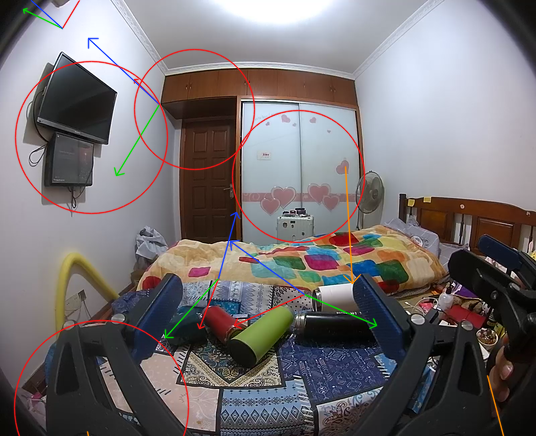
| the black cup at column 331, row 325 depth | 36.6 cm |
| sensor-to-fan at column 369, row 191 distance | 188.0 cm |
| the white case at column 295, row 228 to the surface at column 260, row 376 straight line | 176.8 cm |
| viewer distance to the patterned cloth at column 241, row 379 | 27.3 cm |
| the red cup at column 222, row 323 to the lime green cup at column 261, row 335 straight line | 9.1 cm |
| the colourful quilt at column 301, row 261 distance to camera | 96.7 cm |
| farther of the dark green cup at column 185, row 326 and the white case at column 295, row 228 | the white case |
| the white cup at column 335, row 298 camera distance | 45.2 cm |
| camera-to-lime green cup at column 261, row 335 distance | 34.0 cm |
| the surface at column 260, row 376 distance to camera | 28.0 cm |
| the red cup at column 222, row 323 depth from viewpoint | 37.8 cm |
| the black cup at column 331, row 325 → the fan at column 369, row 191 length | 181.5 cm |
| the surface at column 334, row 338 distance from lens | 36.5 cm |
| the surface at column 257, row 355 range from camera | 29.8 cm |
